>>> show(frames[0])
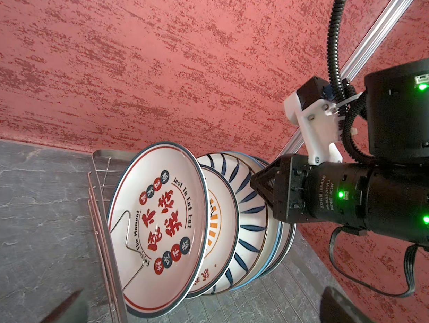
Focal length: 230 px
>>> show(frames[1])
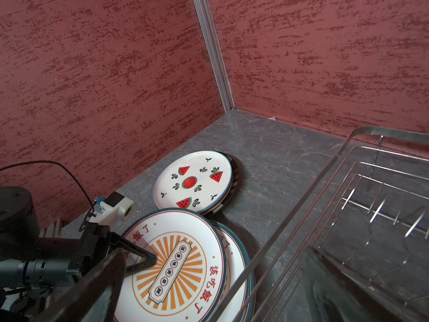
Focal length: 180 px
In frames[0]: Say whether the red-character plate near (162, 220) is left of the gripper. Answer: Yes.
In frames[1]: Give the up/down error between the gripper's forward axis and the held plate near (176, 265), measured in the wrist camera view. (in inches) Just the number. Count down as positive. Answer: +7.7
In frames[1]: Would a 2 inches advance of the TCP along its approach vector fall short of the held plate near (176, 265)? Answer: Yes.
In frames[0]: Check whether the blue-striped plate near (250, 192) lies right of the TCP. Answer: Yes.
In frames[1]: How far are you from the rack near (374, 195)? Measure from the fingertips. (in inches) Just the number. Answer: 14.6
